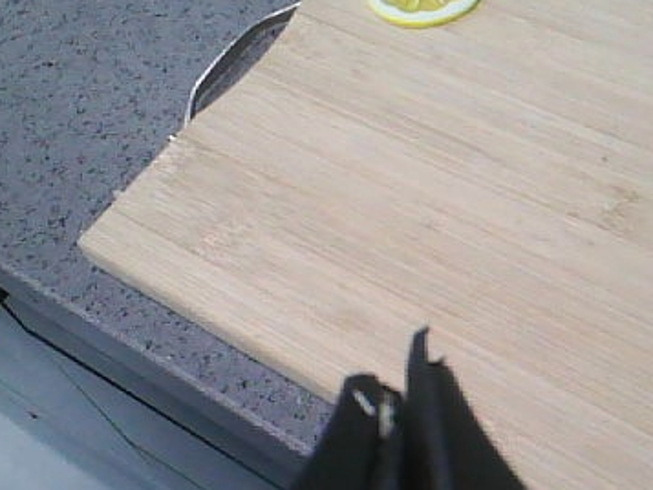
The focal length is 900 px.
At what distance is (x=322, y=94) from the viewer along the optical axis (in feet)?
1.33

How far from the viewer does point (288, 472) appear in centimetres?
36.1

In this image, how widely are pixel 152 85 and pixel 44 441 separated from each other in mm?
937

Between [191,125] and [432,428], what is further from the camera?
[191,125]

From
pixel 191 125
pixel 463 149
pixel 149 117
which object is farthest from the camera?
pixel 149 117

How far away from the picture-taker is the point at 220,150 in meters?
0.39

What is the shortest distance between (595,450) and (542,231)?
0.291ft

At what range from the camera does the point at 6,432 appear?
50.32 inches

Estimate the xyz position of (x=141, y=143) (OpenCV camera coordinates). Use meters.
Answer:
(-0.085, -0.047, 0.422)

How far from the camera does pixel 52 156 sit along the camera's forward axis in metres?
0.43

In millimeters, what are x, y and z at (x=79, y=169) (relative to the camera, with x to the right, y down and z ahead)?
(-112, -35, 419)

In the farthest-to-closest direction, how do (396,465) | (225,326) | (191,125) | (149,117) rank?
(149,117)
(191,125)
(225,326)
(396,465)

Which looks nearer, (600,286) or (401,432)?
(401,432)

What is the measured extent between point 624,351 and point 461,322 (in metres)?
0.06

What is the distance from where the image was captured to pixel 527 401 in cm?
31.4

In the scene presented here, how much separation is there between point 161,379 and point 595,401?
17.1 cm

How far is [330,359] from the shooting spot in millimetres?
335

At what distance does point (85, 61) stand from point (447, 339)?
24.3 centimetres

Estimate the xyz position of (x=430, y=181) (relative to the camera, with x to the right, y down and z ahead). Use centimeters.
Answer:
(4.3, -2.6, 37.0)

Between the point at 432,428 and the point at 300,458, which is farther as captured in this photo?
the point at 300,458

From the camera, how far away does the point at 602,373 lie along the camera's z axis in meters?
0.31

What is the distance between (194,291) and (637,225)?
0.17 m

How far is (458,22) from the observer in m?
0.42
